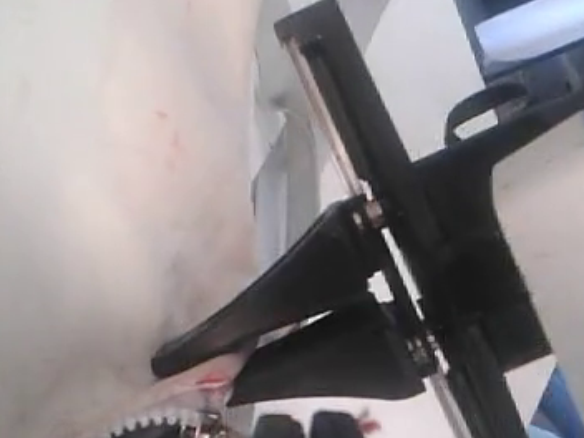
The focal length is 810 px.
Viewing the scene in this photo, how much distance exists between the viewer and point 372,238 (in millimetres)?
212

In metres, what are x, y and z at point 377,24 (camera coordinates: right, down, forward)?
(0.059, -0.135, 0.570)

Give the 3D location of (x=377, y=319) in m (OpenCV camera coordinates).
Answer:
(0.023, 0.027, 0.220)

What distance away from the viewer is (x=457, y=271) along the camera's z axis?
0.20m

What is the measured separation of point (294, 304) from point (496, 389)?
0.06m

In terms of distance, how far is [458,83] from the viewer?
71.3cm

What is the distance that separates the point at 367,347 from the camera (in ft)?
0.73

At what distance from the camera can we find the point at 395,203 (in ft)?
0.67

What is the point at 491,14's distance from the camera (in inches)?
108.11

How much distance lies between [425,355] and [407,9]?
500mm

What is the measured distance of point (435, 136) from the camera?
654 millimetres

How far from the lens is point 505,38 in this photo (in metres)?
2.58

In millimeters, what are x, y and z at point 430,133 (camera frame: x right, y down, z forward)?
(110, -68, 648)

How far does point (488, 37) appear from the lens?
102.77 inches
